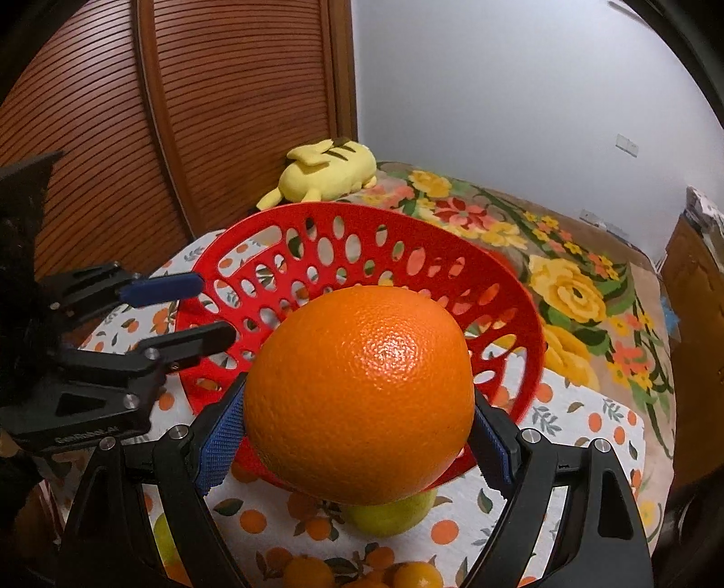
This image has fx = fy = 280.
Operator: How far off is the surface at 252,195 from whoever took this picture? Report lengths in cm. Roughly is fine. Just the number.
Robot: 86
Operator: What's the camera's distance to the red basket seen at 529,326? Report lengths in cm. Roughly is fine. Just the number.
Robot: 14
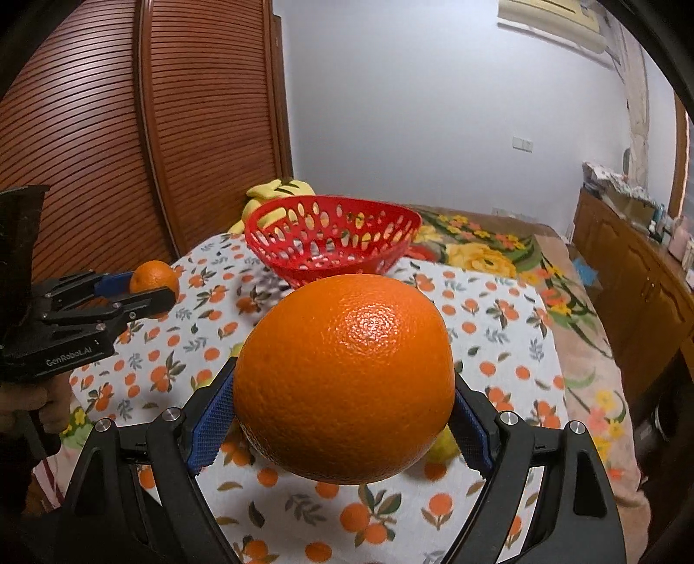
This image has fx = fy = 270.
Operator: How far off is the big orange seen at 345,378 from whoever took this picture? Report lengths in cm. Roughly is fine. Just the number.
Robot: 7
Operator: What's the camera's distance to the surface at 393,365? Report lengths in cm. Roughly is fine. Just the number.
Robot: 7
